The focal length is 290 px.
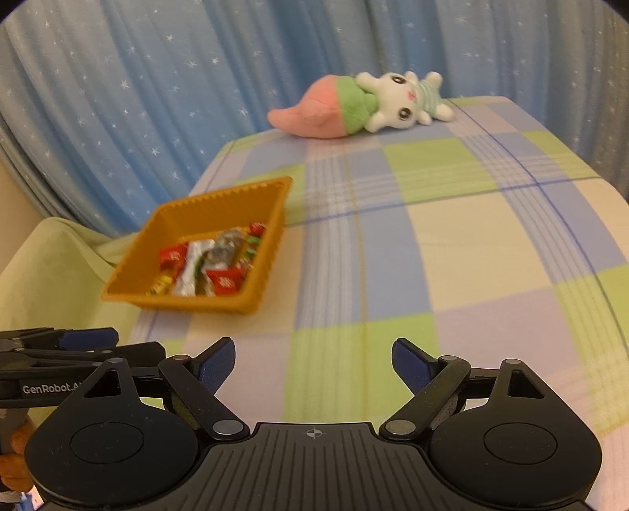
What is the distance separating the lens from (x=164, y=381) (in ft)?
0.25

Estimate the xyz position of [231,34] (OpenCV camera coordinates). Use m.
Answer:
(-0.217, -0.628, 0.566)

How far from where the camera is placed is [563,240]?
0.27 metres

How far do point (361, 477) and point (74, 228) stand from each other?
4.594 ft

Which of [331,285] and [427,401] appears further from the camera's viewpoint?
[331,285]

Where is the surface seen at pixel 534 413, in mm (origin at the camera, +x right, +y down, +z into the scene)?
(54, 35, 51)

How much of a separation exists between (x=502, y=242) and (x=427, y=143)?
268 mm

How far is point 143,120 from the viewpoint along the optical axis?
2.382 feet

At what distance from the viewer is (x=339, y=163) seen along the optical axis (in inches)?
20.05

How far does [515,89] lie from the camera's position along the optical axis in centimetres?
62.2

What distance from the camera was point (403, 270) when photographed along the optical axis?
0.33 meters

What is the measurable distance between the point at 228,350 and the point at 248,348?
0.20 metres

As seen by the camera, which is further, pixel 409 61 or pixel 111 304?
pixel 111 304

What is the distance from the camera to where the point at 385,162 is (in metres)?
0.47

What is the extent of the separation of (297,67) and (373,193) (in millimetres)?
542

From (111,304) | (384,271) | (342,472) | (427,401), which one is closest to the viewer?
(342,472)

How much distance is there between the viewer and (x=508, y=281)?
10.66 inches

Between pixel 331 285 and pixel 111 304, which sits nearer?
pixel 331 285

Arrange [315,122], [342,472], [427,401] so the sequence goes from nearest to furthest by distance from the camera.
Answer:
[342,472] < [427,401] < [315,122]

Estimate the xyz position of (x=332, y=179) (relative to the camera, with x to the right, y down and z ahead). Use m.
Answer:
(0.031, -0.157, 0.479)

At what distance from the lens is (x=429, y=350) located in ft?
0.84

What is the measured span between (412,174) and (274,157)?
1.026 feet

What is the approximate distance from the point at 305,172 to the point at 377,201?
17.1 centimetres
